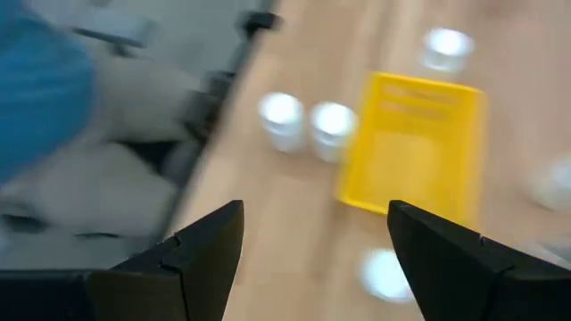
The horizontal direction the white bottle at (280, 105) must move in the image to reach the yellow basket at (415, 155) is right.
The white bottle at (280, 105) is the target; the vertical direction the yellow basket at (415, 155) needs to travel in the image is up.
